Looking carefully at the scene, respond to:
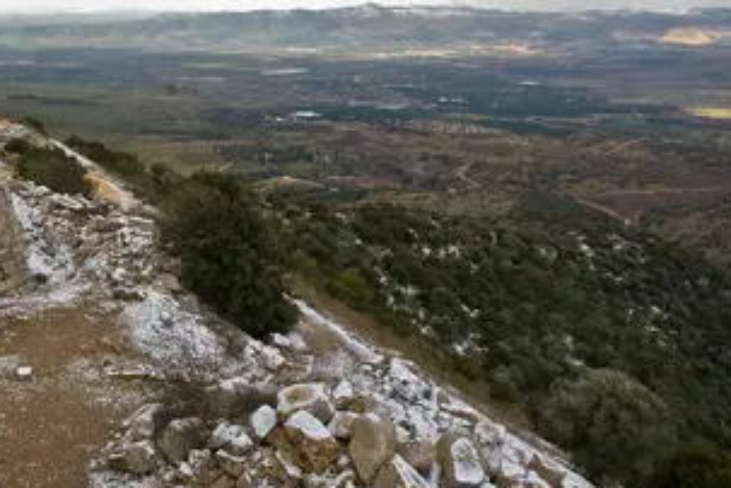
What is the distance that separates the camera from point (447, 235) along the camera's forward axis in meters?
40.6

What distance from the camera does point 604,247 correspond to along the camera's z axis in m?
46.9

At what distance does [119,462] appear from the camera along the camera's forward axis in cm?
1070

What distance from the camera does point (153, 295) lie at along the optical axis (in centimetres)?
1671

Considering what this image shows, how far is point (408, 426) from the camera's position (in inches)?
538

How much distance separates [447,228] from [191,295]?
25501 millimetres

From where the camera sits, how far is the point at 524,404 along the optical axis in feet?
83.9

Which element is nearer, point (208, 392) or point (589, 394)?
point (208, 392)

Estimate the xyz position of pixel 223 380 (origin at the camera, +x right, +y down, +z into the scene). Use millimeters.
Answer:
(-2267, 2155, 13896)

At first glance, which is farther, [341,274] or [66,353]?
[341,274]

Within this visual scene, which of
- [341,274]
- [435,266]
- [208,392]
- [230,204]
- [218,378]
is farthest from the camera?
[435,266]

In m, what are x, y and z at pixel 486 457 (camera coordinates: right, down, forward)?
(1.47, 2.74, 11.97)

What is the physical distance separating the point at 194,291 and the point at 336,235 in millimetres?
17083

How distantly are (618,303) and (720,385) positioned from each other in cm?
555

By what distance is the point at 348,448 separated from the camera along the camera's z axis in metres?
10.8

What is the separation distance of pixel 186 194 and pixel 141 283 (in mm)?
4240

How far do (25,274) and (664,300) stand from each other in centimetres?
3196

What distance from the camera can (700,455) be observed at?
66.0ft

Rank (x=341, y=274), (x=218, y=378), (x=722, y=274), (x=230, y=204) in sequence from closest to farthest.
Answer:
(x=218, y=378)
(x=230, y=204)
(x=341, y=274)
(x=722, y=274)

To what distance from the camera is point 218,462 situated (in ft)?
35.2

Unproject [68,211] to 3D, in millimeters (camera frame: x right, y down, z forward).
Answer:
(-7465, -811, 21490)

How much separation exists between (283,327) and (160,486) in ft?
28.5

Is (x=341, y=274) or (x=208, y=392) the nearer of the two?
(x=208, y=392)
